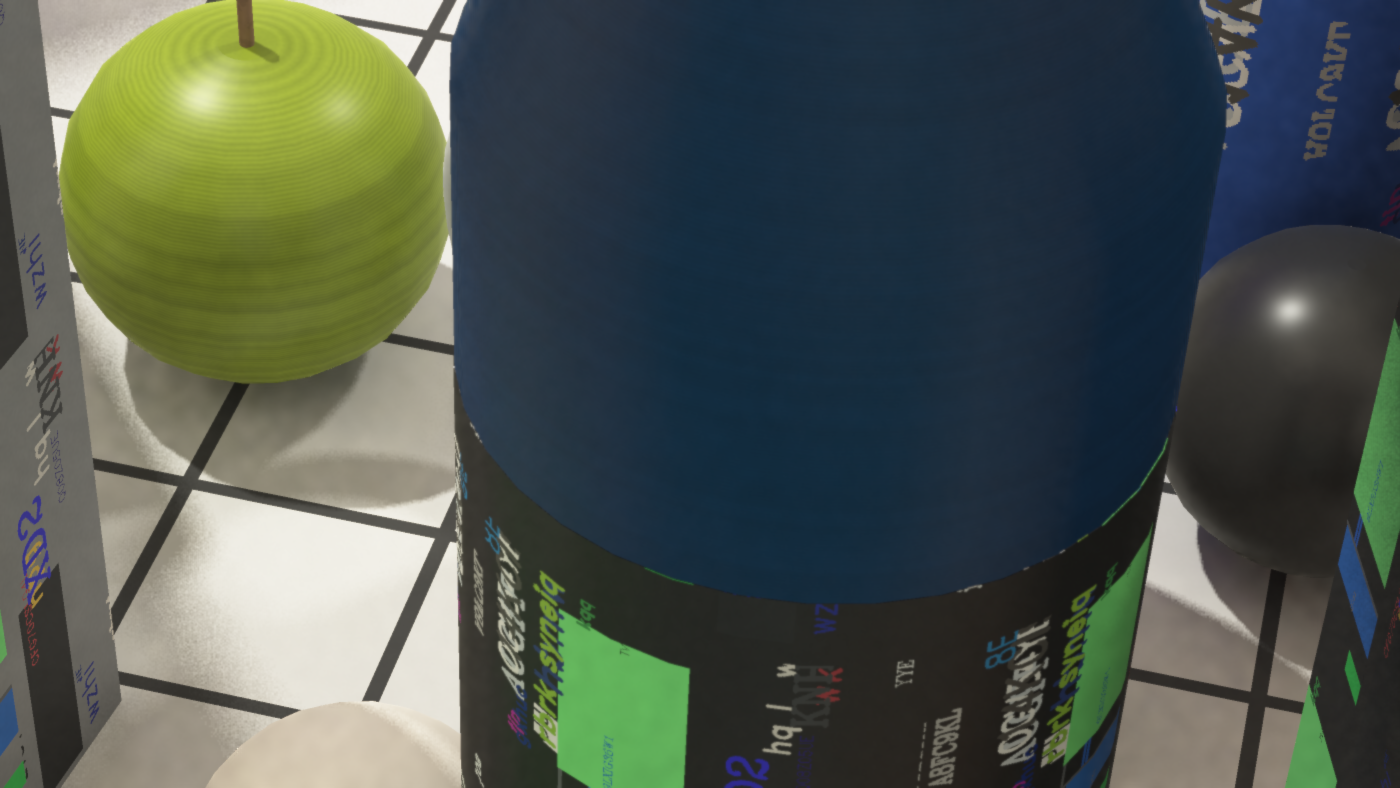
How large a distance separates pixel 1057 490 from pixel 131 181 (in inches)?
9.74

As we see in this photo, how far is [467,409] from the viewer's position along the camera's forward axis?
330 mm

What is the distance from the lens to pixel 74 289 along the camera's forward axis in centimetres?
57.6

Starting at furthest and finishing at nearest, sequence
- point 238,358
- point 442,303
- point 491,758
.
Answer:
point 442,303
point 238,358
point 491,758

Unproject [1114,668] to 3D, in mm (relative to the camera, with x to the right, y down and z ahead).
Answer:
(44, 29, 346)

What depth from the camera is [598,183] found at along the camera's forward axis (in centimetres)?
29.2

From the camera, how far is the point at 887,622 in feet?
1.03

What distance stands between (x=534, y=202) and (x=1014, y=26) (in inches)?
1.86

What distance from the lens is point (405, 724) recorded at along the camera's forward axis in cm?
43.9

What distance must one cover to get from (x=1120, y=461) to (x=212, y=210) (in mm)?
234

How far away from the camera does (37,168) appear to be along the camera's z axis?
42.7cm

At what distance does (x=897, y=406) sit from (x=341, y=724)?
162mm

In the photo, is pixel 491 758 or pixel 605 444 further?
pixel 491 758

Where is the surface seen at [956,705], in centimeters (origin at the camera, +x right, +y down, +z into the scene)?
(2.6, 3.1, 32.6)

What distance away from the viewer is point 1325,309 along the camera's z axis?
0.50 meters

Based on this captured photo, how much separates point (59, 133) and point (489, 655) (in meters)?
0.29

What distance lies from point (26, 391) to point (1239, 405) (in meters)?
0.18

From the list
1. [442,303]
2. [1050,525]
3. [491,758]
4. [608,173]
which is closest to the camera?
[608,173]

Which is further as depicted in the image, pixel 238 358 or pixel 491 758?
pixel 238 358

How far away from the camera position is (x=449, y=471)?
544mm

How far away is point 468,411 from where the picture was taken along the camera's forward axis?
0.33 metres

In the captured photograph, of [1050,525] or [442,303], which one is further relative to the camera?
[442,303]

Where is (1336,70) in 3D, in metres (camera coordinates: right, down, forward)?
(0.101, -0.052, 0.517)
